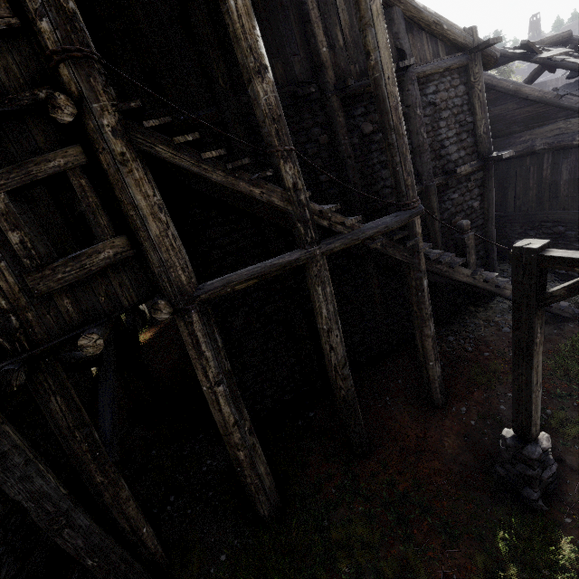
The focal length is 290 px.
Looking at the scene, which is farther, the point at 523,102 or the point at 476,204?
the point at 523,102

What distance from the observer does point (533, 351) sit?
4246 millimetres

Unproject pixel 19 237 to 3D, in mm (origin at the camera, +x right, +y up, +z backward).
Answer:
(-3478, 670, -3729)

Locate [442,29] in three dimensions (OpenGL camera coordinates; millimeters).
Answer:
(3979, 6749, -7512)

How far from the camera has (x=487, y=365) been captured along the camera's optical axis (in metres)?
8.30

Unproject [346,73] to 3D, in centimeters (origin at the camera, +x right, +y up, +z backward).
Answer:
(139, 520, -698)

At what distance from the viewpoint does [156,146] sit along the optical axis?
4027 millimetres

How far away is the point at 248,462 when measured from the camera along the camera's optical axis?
5.46 metres

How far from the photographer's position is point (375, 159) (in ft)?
25.5

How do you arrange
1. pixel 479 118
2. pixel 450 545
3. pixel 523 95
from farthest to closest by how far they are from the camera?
pixel 523 95 → pixel 479 118 → pixel 450 545

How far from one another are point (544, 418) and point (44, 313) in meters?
9.90

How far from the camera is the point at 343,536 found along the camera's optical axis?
541 cm

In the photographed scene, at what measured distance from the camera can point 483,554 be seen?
4.62 meters

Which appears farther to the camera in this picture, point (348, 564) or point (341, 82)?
point (341, 82)

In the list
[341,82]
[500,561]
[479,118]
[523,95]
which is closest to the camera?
[500,561]

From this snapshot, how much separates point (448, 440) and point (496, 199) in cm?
1038

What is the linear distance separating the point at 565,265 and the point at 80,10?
331 inches

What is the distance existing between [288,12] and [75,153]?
18.2 feet

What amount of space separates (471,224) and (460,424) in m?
6.31

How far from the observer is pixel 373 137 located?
7617 mm

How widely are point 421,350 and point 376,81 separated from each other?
5.68 m

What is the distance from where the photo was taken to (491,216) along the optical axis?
967 centimetres
